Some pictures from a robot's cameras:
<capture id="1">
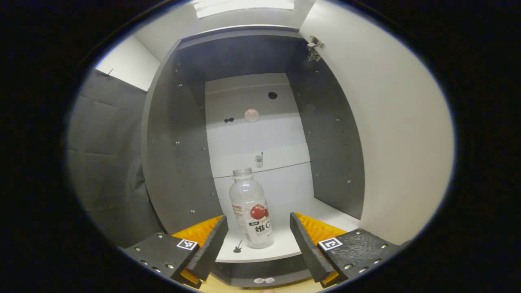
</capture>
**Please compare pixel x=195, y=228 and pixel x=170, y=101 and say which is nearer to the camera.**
Pixel x=195, y=228 is closer.

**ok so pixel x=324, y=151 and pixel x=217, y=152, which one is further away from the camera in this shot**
Pixel x=217, y=152, I'd say.

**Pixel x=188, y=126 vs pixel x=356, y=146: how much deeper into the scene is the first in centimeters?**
Something like 10.8cm.

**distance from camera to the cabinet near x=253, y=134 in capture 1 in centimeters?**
Estimated at 47.8cm.

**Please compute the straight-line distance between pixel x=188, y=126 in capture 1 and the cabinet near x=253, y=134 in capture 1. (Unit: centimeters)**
Estimated: 23.8cm.

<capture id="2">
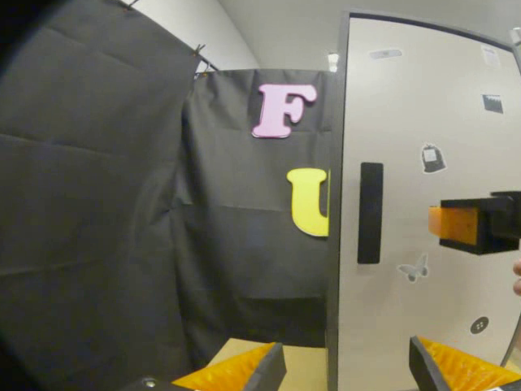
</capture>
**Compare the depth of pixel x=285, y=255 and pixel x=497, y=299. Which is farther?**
I think pixel x=285, y=255.

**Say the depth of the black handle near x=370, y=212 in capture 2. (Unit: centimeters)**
Around 32.4cm.

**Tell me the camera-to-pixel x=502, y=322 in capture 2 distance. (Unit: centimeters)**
25.3cm, roughly.

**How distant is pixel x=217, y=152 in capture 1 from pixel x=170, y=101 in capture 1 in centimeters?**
It's about 28.7cm.

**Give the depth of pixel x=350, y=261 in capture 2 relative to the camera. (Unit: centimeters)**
The depth is 32.7cm.

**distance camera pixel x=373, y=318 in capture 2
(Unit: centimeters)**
Around 31.6cm.

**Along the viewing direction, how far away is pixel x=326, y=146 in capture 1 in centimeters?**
It's 33.0cm away.

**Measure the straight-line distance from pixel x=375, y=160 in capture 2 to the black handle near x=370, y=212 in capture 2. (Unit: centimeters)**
About 8.2cm, straight-line.

